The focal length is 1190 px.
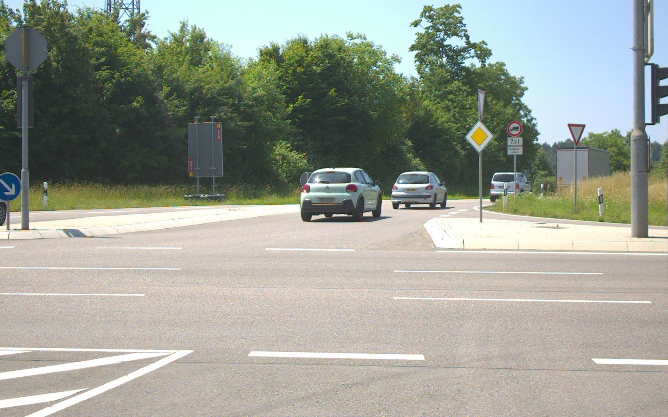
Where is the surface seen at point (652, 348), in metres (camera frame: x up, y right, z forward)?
(-1.32, 2.95, 10.97)

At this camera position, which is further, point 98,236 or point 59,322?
point 98,236

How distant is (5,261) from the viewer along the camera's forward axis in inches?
752

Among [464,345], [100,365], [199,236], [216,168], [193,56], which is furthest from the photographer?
[193,56]

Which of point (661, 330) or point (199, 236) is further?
point (199, 236)

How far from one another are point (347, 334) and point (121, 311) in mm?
2958

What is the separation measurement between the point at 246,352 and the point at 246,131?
58.9 meters

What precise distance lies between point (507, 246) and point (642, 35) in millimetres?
4986

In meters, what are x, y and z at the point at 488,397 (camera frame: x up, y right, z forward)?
(-1.37, 1.13, 8.54)

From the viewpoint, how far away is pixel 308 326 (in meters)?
12.0

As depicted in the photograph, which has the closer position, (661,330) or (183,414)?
(183,414)

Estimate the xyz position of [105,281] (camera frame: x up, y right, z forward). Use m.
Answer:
(-1.05, -3.09, 16.26)

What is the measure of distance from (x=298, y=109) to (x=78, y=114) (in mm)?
18306

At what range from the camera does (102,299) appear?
14.1m

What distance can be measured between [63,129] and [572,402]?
5232 cm

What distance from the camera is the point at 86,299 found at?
14186 millimetres

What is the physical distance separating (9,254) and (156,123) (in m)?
43.2

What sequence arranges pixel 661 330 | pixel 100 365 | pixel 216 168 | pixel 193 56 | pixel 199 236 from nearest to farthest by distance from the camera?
pixel 100 365 → pixel 661 330 → pixel 199 236 → pixel 216 168 → pixel 193 56

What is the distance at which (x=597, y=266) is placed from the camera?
62.4 feet

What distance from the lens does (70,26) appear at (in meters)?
59.7

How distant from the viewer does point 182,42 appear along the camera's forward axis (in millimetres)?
74124

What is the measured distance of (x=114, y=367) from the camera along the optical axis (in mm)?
9666

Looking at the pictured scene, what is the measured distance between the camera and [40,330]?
11.7m
